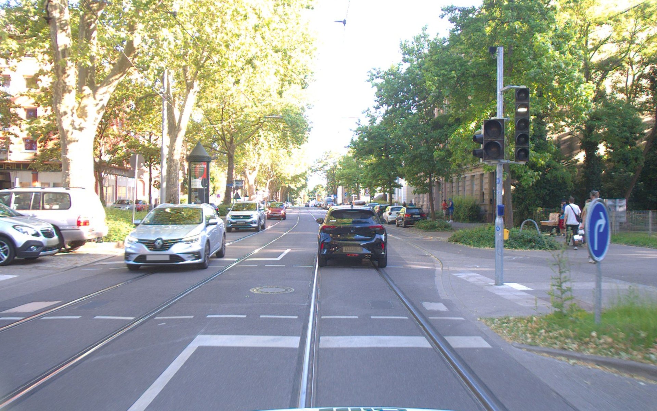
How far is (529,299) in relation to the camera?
29.7 ft

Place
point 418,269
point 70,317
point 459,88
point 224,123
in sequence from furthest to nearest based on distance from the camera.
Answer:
point 224,123 > point 459,88 > point 418,269 > point 70,317

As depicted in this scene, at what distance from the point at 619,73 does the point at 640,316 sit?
30.2 meters

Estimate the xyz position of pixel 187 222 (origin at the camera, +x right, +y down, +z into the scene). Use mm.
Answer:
(-3556, 464, 13430)

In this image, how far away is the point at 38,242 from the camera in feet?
44.9

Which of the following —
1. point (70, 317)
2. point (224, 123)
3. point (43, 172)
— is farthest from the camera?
point (224, 123)

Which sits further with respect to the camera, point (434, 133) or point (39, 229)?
point (434, 133)

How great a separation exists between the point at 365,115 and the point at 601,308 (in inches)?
1660

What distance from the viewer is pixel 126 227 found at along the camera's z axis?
20.1 metres

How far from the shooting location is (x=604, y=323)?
5961 millimetres

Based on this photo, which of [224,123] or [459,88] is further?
[224,123]

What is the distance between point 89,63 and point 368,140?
33.5m

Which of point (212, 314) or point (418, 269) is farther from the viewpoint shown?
point (418, 269)

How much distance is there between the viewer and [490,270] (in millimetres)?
12920

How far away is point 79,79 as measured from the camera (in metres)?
20.3

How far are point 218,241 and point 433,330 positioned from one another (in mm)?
8709

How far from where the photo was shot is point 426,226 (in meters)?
33.5

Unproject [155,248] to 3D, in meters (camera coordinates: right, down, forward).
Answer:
(-3.97, 0.99, 12.28)

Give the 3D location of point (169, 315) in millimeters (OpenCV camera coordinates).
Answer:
(-2205, 1451, 7426)

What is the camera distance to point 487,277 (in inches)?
457

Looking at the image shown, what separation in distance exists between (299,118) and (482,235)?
34263 mm

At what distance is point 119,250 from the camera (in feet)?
57.1

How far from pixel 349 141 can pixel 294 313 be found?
4414cm
